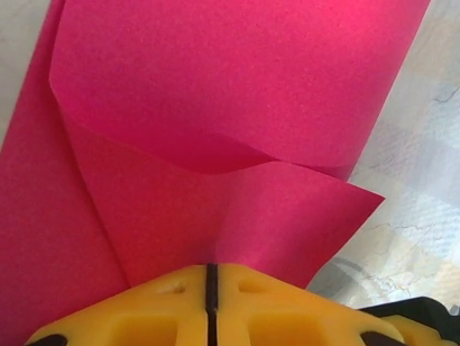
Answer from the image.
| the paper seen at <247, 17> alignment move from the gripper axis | Right by 0.2 inches, up by 2.1 inches |
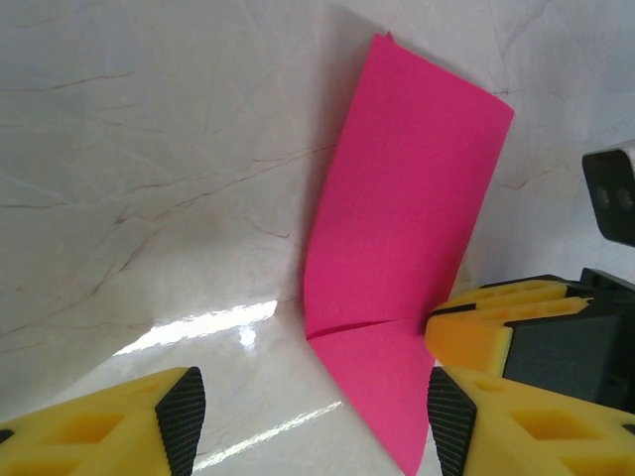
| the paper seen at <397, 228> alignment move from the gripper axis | Right by 1.3 inches, up by 0.3 inches |
